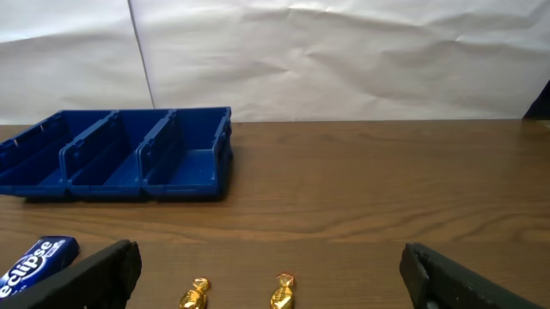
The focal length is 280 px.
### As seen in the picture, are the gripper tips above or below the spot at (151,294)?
Above.

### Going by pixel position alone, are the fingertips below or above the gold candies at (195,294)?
Above.

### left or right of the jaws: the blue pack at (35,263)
left

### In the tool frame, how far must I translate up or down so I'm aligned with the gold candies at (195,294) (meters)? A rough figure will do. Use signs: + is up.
-0.16

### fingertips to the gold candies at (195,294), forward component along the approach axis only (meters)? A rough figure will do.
0.10

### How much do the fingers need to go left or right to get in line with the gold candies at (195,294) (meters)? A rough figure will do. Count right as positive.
-0.08

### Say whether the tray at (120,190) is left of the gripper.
Yes.

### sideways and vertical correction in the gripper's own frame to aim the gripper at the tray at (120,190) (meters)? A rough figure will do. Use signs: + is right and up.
[-0.21, -0.14]

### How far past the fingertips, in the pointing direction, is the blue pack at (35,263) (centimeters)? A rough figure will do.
11

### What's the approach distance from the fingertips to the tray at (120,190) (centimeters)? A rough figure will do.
23

